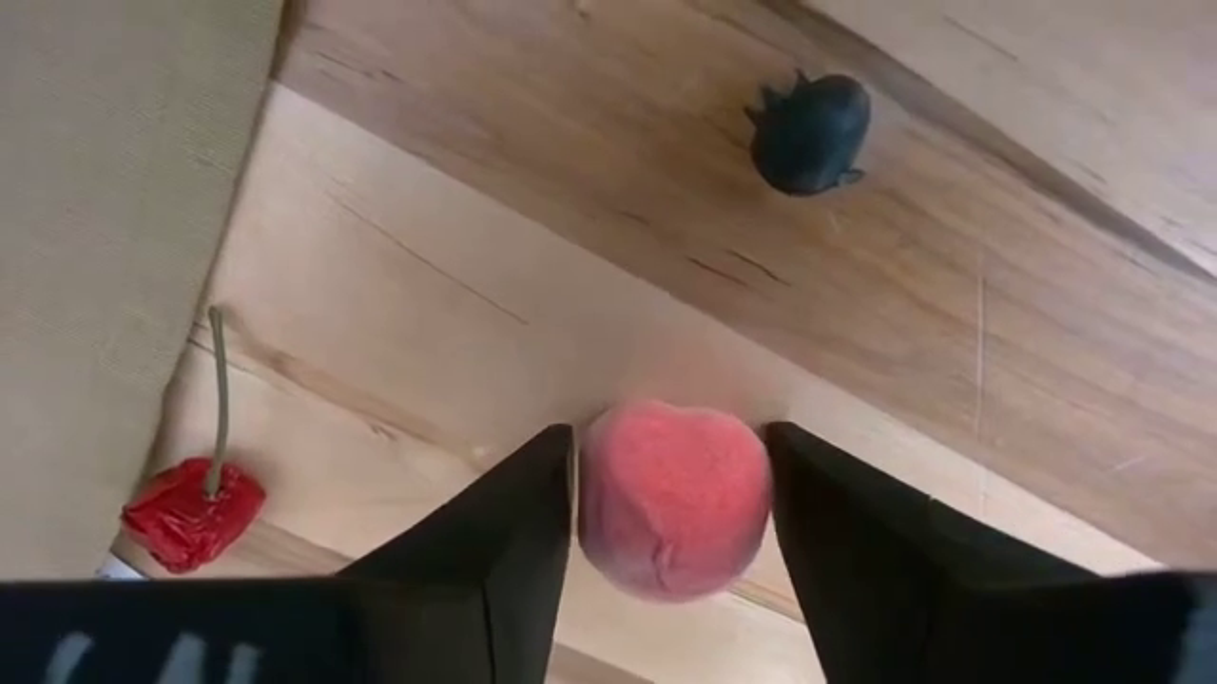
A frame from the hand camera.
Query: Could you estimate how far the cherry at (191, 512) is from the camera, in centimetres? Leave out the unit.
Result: 11.1
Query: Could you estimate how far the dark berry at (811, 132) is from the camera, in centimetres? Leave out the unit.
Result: 7.6
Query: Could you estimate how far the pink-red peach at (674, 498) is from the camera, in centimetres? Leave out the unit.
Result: 9.1
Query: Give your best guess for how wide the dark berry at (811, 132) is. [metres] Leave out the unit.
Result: 0.014
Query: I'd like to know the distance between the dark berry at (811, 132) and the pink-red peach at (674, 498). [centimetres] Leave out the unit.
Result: 5.4
